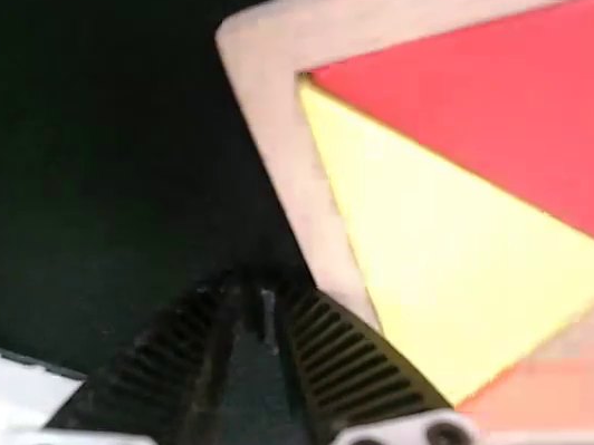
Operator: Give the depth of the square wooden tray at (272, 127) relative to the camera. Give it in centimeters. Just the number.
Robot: 9.4
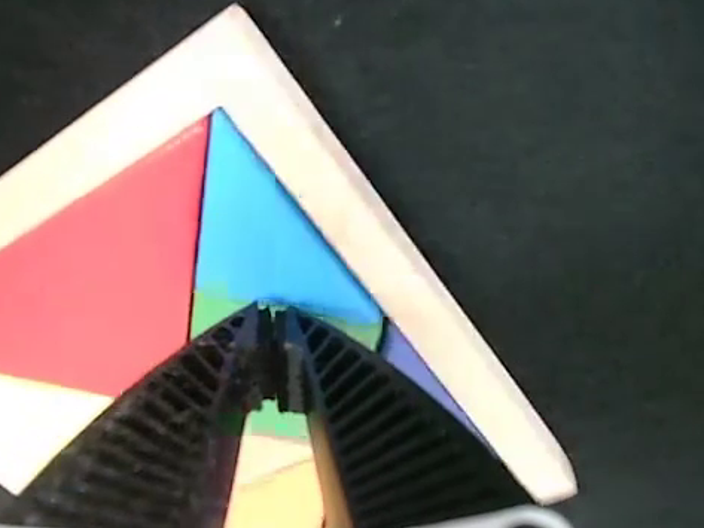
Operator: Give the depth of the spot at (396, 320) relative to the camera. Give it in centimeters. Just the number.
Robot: 14.0
